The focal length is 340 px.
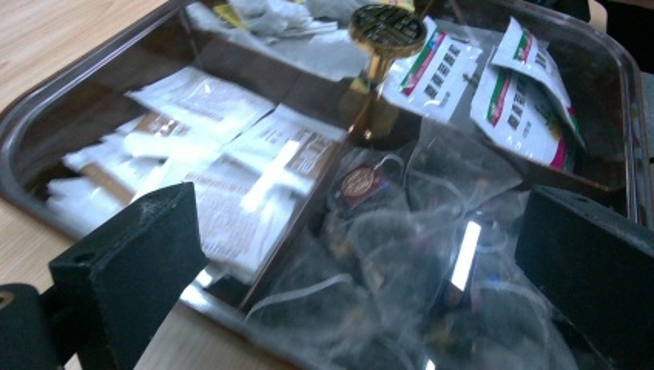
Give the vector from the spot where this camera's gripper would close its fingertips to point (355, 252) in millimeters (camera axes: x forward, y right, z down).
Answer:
(17, 1, 19)

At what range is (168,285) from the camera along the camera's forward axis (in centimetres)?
7.4

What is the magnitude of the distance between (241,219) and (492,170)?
0.386 ft

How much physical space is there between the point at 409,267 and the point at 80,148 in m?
0.169

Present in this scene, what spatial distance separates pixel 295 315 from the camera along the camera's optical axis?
0.363 feet

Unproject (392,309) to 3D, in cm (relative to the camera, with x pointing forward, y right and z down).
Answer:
(11.6, 2.3, 4.3)

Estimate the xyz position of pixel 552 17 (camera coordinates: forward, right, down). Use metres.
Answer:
(0.213, 0.145, -0.108)

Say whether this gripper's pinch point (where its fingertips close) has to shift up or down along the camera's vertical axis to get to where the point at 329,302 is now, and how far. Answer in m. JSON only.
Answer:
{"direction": "down", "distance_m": 0.033}

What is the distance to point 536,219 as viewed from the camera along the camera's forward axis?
3.15 inches

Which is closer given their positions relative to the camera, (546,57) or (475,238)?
(475,238)

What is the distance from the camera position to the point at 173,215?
0.074m

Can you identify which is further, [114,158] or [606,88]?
[606,88]

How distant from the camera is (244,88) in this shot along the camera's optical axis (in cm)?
20.6

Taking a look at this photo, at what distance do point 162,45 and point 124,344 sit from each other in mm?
177

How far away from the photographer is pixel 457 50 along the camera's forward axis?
194mm

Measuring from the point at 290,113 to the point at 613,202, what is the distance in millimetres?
170

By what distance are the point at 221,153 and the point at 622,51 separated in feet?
0.775

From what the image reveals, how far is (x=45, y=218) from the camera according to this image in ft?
0.367

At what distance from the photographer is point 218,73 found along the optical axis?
209 millimetres

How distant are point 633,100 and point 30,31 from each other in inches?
16.26

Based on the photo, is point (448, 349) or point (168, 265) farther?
point (448, 349)

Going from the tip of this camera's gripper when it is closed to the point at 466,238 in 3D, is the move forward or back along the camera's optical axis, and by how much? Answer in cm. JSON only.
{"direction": "forward", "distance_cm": 1.9}

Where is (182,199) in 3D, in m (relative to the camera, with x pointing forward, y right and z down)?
(0.077, -0.033, 0.003)

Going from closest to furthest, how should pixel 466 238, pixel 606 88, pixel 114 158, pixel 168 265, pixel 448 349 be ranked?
pixel 168 265, pixel 448 349, pixel 466 238, pixel 114 158, pixel 606 88

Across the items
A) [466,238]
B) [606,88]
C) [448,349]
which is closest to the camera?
[448,349]

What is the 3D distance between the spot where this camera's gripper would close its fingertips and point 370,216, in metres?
0.030

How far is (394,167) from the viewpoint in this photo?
0.535ft
